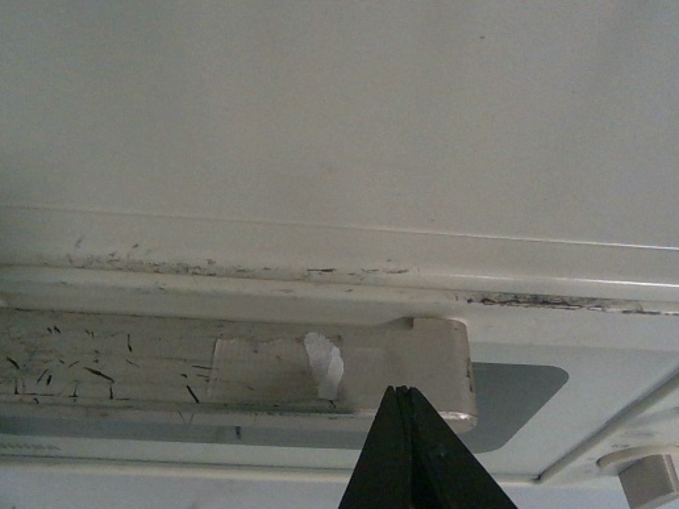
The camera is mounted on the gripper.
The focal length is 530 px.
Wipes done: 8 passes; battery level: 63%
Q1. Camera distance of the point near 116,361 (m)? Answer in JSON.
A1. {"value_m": 0.109}

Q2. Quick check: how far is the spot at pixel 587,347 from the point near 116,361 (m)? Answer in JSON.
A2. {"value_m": 0.118}

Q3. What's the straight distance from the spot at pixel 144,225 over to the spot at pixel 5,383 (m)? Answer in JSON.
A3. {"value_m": 0.042}

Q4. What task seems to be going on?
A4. Possibly reaching toward a worn white appliance or panel

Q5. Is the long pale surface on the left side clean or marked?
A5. It is marked with many small dark scuffs and scratches.

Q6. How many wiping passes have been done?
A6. 8 passes

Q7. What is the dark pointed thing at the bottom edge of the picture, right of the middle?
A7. It looks like the black tip of the gripper holding or carrying the camera.

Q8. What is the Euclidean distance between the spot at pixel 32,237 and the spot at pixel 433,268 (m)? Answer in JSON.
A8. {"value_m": 0.084}

